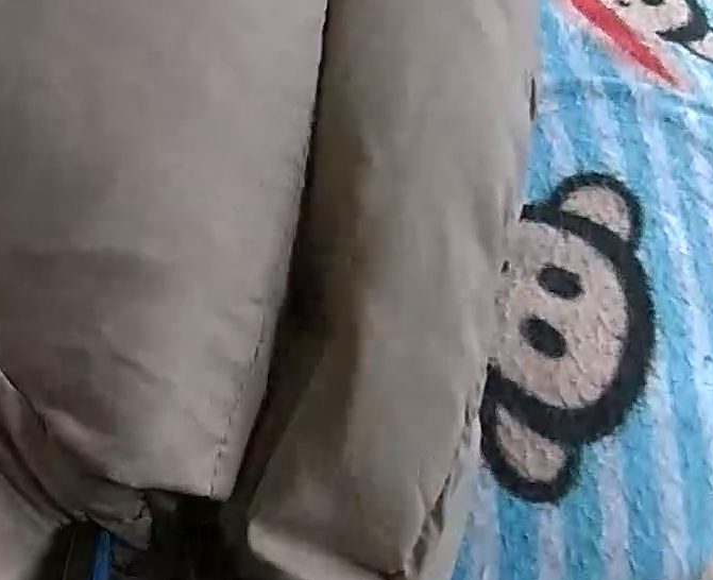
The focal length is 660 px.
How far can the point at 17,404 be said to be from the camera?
87 mm

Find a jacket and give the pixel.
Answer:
(128, 121)

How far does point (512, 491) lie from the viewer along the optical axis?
14.9 cm

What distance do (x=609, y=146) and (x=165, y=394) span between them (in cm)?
16.1

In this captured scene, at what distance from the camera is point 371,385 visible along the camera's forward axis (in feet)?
0.32

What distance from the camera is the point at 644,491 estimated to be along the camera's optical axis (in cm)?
15.1

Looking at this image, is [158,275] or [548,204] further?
[548,204]

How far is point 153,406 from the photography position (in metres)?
0.09

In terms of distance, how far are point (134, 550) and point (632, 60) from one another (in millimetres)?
216

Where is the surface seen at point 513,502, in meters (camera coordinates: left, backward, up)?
(-0.040, -0.148, -0.048)

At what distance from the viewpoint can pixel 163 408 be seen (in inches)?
3.48

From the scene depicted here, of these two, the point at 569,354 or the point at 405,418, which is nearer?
the point at 405,418

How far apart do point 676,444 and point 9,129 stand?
167 millimetres

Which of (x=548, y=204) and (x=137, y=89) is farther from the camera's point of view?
(x=548, y=204)

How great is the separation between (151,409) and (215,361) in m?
0.01

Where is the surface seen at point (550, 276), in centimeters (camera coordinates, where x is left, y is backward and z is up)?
(-5.3, -17.2, 0.5)

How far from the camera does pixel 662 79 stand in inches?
8.09

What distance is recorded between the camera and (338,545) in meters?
0.09
